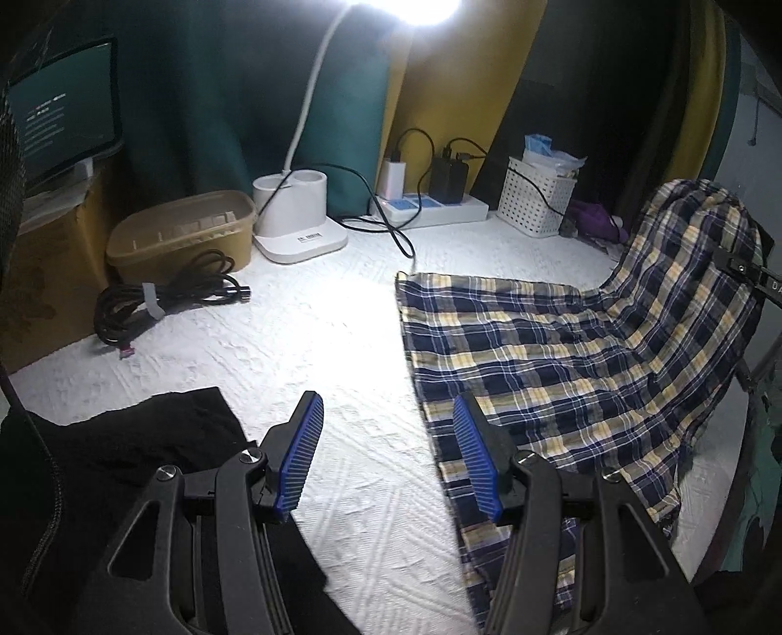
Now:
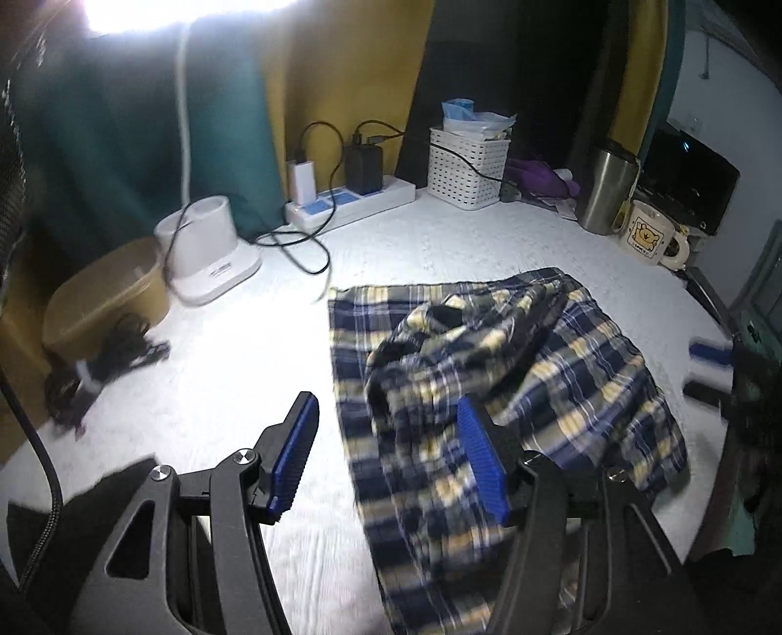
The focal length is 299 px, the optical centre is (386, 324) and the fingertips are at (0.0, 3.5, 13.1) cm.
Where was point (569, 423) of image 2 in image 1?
[601, 428]
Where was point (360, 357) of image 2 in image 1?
[432, 333]
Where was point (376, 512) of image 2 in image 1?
[459, 471]
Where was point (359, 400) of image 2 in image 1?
[435, 369]
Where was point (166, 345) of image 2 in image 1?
[248, 290]
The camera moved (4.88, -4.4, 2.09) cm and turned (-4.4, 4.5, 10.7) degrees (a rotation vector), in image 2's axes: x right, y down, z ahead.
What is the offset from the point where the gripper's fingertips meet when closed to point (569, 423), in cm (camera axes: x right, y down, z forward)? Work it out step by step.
Same point in image 1: (601, 428)
Lens distortion: too large to triangulate
Estimated depth ≈ 15.3 cm
Right of the camera ≈ 11.4 cm
Down from the camera ≈ 6.2 cm
From the fingertips = (right, down, depth) - fingertips = (11.4, 6.2, 15.3) - (0.0, 3.5, 13.1) = (11.4, 2.7, 2.2) cm
If I closed now, would that point be between the fingertips? no
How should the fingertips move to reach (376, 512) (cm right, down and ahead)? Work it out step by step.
Same point in image 1: (459, 471)
Lens distortion: too large to triangulate
Estimated depth ≈ 14.8 cm
Right of the camera ≈ -0.6 cm
Down from the camera ≈ 10.9 cm
From the fingertips = (right, down, depth) - fingertips = (-0.6, 10.9, 14.8) - (0.0, 3.5, 13.1) = (-0.6, 7.4, 1.7) cm
If I closed now, would that point be between the fingertips? no
